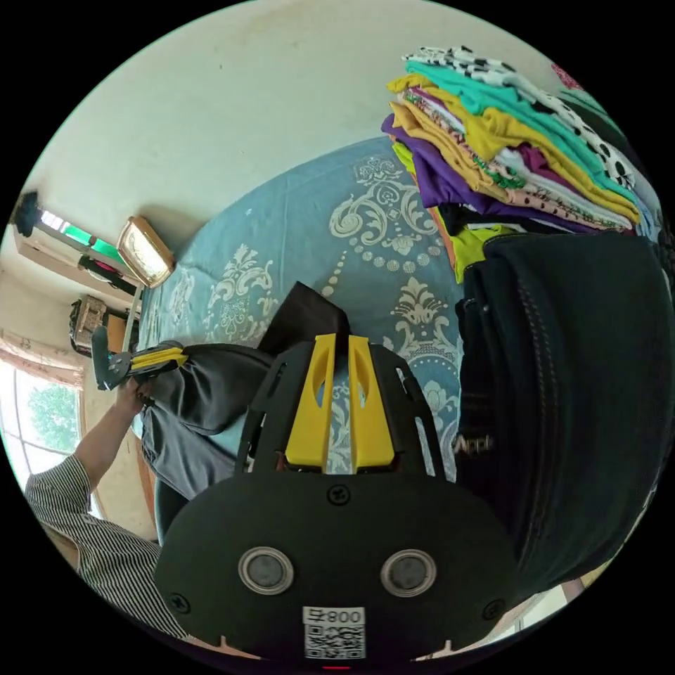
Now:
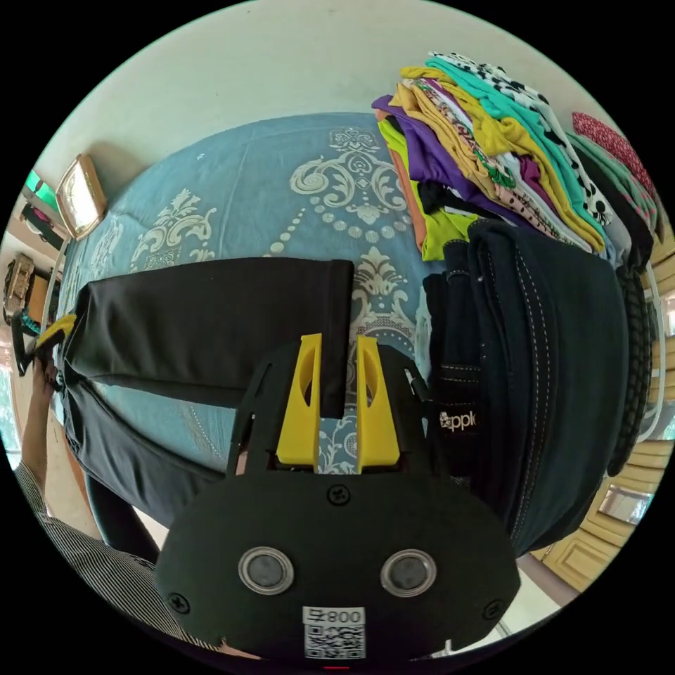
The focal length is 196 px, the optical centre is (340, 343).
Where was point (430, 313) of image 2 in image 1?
[461, 336]
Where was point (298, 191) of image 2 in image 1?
[338, 235]
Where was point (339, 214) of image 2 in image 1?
[377, 250]
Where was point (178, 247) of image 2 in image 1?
[247, 296]
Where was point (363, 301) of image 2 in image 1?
[406, 331]
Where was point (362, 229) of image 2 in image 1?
[399, 261]
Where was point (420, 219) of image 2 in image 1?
[448, 242]
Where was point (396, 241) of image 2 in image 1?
[432, 267]
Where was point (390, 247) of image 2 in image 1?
[427, 274]
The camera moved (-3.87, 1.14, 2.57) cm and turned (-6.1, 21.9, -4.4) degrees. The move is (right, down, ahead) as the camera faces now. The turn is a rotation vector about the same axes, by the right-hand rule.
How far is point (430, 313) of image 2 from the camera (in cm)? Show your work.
Same point in image 1: (461, 336)
Lens distortion: too large to triangulate
Estimated depth ≈ 17.7 cm
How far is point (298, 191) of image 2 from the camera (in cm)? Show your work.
Same point in image 1: (338, 235)
Lens distortion: too large to triangulate
Estimated depth ≈ 26.7 cm
